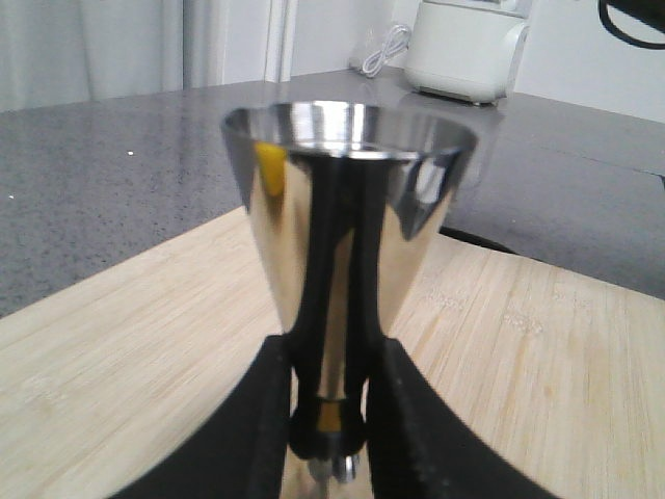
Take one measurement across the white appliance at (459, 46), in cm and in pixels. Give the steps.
Physical span ≈ 19.5 cm
Opposite edges: (413, 36), (516, 59)
Apparent span = √((516 − 413)² + (59 − 36)²) = 106 px
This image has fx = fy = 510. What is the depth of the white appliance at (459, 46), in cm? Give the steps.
Depth = focal length × physical span ÷ apparent span = 510 × 19.5 ÷ 106 = 93.8 cm
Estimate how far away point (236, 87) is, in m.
0.801
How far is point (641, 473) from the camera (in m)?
0.183
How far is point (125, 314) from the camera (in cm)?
22.2
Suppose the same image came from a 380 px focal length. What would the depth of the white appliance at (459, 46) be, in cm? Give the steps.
Depth = focal length × physical span ÷ apparent span = 380 × 19.5 ÷ 106 = 69.9 cm
